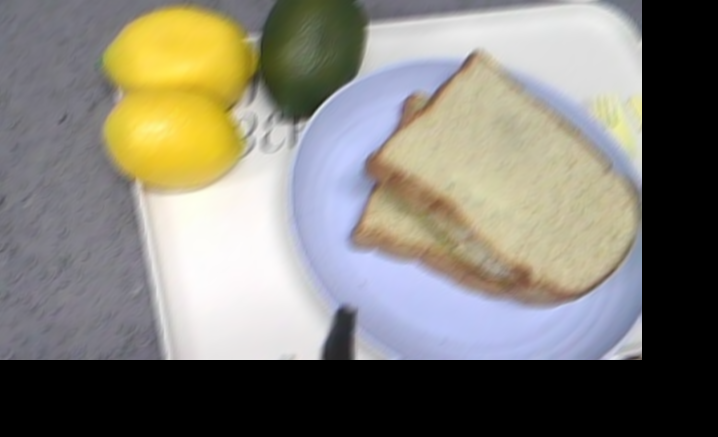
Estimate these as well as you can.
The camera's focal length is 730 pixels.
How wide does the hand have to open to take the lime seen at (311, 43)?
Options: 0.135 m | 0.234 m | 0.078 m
0.078 m
